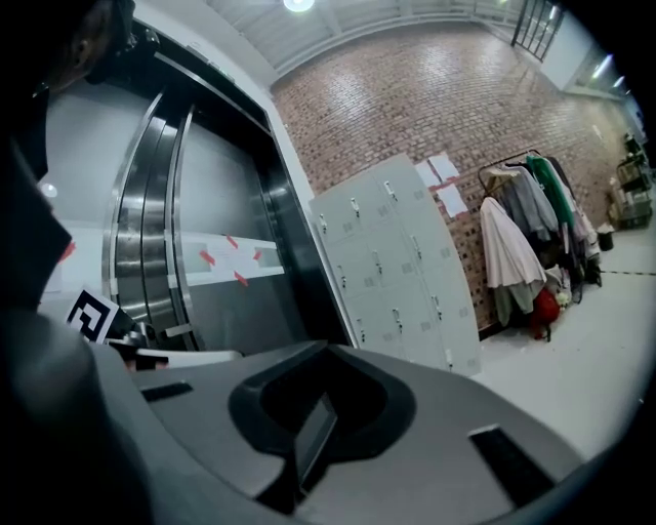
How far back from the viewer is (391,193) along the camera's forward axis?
104.3cm

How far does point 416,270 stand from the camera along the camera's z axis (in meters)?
0.978

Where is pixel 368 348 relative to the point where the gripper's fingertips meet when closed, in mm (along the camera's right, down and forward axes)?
(328, 645, 985)

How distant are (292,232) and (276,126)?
6.102 feet

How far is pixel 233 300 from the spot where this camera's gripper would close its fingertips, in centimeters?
70.6

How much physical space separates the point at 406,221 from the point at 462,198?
0.844 meters

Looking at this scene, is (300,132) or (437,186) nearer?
(437,186)

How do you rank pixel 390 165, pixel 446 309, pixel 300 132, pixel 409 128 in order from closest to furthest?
pixel 446 309, pixel 390 165, pixel 409 128, pixel 300 132

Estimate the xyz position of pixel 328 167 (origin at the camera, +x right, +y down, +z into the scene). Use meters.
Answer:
(0.012, -1.096, 1.692)

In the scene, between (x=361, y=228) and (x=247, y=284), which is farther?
(x=361, y=228)

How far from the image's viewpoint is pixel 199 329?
1.320 ft

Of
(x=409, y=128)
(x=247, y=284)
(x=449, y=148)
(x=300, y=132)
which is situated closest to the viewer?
(x=247, y=284)

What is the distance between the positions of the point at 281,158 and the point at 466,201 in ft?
5.909

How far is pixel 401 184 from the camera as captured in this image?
1012mm

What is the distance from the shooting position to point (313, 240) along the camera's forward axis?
3.673 feet

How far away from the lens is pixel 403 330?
1.001m

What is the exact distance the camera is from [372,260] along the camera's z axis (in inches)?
43.07

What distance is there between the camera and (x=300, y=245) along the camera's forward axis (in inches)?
43.72

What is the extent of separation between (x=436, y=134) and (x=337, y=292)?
1.981 meters

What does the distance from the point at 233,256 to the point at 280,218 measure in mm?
554

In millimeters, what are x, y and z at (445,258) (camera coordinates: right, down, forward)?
(801, -2, 903)

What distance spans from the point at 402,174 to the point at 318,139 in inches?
54.78

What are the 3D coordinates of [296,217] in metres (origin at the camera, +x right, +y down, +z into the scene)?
(-0.231, -0.310, 1.125)

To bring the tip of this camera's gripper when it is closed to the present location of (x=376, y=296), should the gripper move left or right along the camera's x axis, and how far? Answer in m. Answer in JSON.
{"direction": "right", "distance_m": 0.365}

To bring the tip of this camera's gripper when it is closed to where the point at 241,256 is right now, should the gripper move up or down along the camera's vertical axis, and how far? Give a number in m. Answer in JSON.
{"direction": "up", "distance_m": 0.065}

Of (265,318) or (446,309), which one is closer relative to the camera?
(265,318)

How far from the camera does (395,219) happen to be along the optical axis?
3.394ft
